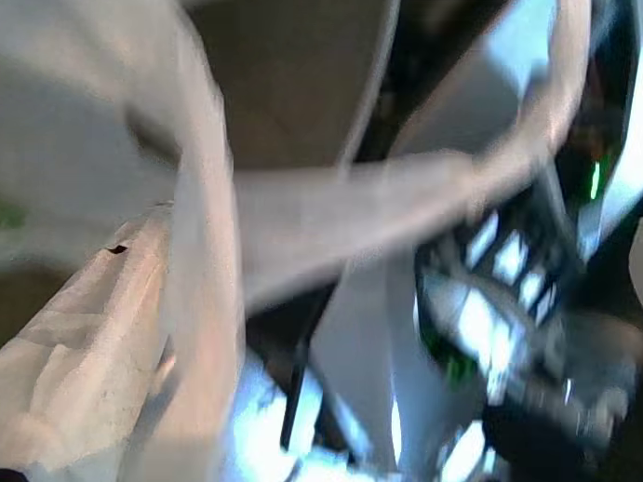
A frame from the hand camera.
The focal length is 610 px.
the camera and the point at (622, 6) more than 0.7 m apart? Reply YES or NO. NO
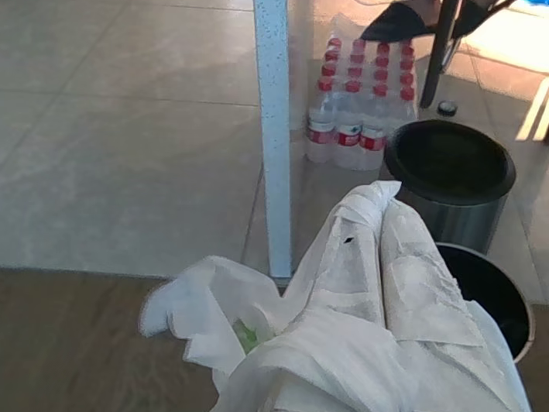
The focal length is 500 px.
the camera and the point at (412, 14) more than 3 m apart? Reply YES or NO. NO
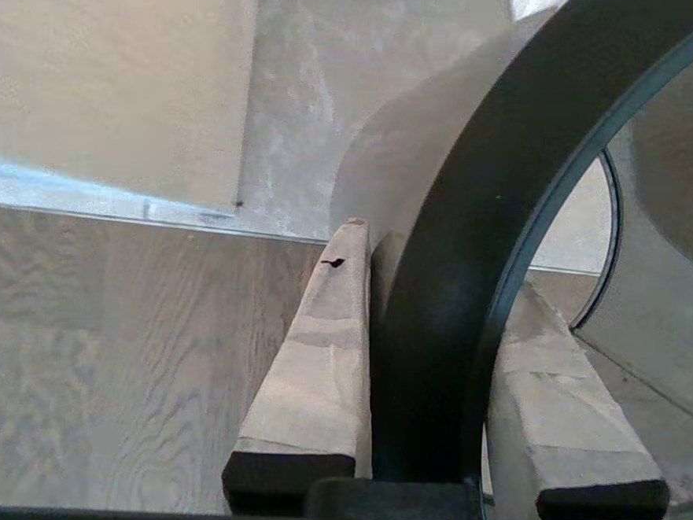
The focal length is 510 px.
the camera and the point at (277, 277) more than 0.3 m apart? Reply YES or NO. YES
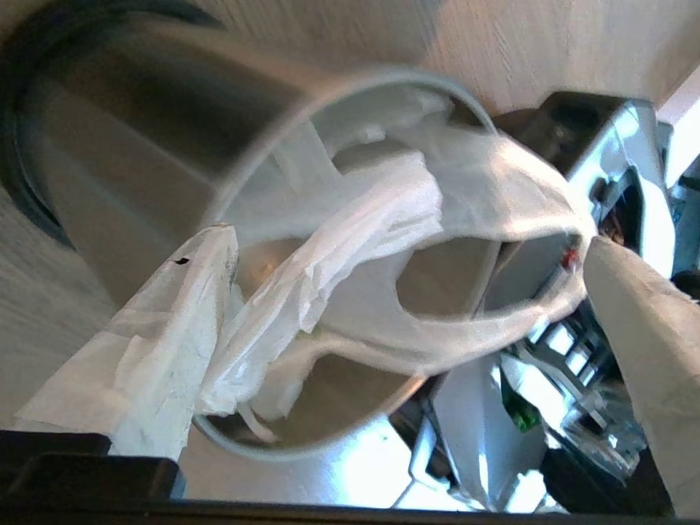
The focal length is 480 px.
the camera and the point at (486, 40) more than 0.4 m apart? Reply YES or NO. YES
